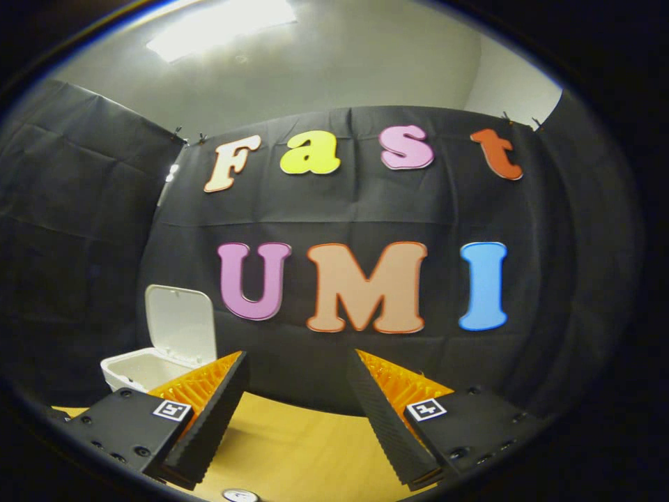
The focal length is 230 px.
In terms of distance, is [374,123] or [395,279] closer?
[395,279]

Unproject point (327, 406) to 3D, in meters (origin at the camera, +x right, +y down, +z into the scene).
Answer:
(0.000, 0.528, 0.547)

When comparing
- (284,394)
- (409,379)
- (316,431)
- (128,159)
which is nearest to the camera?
(409,379)

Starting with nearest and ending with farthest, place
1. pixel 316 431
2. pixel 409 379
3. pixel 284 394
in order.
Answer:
1. pixel 409 379
2. pixel 316 431
3. pixel 284 394

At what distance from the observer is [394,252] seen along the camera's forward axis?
0.632 metres

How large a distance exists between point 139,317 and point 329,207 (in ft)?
3.358

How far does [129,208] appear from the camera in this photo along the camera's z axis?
728mm

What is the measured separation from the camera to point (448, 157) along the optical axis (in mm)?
691

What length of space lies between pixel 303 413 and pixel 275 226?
697 millimetres

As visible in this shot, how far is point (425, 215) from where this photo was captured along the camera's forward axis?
64.7cm

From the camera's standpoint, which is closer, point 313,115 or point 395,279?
point 395,279

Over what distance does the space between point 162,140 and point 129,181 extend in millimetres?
392

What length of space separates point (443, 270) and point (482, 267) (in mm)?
132

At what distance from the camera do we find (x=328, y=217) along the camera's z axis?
705mm

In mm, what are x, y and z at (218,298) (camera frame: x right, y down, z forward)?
(-395, 181, 699)

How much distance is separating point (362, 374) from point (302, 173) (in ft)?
2.567

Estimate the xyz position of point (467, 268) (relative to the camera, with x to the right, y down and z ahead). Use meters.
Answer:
(0.387, 0.046, 0.579)

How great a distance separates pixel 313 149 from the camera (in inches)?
31.85

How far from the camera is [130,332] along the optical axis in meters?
0.655

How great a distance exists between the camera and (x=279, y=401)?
1.895ft

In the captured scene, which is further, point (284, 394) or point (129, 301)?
point (129, 301)

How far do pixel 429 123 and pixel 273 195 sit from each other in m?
0.729

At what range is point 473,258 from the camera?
583 mm
